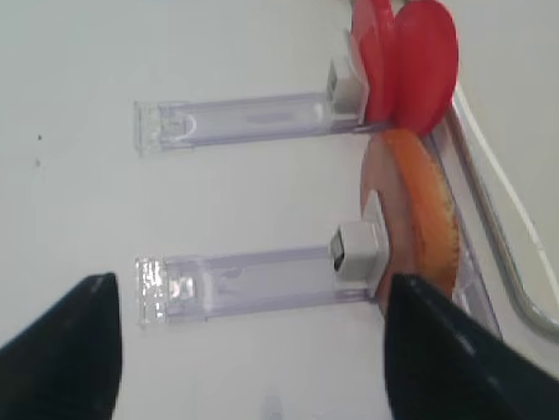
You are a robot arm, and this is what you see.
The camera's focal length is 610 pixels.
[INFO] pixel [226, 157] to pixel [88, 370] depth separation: 28 centimeters.
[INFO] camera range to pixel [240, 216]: 36 centimeters.
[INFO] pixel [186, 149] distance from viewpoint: 38 centimeters.
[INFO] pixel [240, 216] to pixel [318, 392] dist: 11 centimeters.
